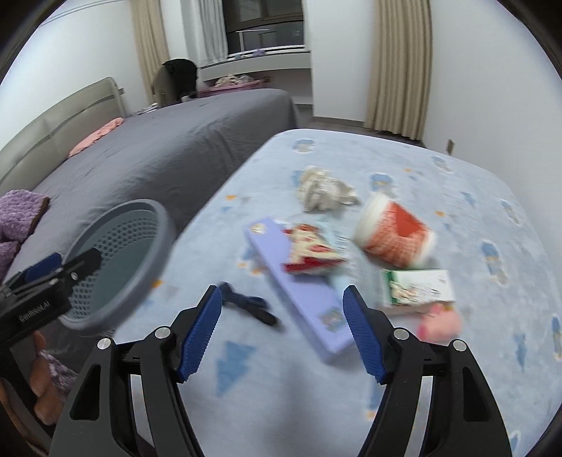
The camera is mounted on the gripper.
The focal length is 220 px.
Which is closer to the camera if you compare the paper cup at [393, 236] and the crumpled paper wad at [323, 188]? The paper cup.
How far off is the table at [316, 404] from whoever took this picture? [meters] About 0.139m.
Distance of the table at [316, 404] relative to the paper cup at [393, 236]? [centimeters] About 17.0cm.
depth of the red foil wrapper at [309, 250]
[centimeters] About 16.9cm.
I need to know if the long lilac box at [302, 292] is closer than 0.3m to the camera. Yep.
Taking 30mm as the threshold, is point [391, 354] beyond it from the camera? Yep.
